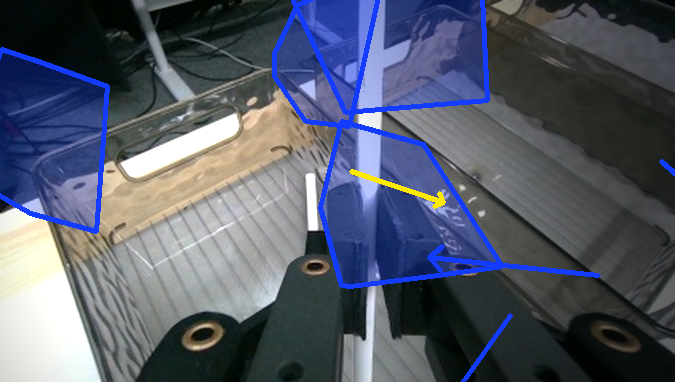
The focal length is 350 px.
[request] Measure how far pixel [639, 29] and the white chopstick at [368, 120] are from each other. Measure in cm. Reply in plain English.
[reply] Looks like 42.2 centimeters.
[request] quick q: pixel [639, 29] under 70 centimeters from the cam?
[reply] yes
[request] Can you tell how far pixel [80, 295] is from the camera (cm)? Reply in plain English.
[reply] 14.0 centimeters, roughly.
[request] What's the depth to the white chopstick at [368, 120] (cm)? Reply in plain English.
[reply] The white chopstick at [368, 120] sits about 10.3 centimeters away.
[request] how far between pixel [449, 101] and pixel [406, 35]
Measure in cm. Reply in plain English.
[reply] Just about 7.9 centimeters.
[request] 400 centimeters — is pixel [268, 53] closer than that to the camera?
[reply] yes
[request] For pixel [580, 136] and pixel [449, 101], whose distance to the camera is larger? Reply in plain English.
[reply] That would be pixel [449, 101].
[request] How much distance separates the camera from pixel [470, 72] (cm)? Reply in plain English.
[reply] The depth is 35.0 centimeters.
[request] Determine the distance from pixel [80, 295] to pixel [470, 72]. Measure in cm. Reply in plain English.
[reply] It comes to 35.8 centimeters.
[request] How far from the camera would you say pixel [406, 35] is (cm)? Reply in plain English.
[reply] It's 31.5 centimeters away.
